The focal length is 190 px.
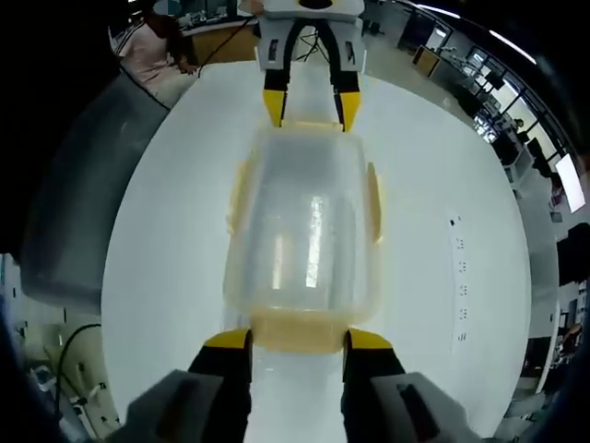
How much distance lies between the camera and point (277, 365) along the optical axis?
0.186 m

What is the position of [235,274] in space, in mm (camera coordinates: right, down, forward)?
(-70, 44, 212)

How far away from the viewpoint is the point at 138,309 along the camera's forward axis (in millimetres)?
183

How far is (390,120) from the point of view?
0.341m

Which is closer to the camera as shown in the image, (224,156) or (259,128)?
(224,156)

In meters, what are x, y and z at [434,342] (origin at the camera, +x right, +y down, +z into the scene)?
(0.211, 0.163, 0.206)

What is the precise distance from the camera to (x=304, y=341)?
10.8 cm

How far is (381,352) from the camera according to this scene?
0.075 meters

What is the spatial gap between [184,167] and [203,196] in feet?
0.231

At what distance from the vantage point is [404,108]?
0.376m

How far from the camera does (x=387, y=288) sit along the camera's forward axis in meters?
0.227

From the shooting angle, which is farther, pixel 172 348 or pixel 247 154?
pixel 247 154

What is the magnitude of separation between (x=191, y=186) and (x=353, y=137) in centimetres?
27.4

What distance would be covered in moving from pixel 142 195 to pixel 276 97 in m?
0.249

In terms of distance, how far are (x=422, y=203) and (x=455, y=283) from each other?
0.151 meters

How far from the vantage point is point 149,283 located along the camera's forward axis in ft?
0.644
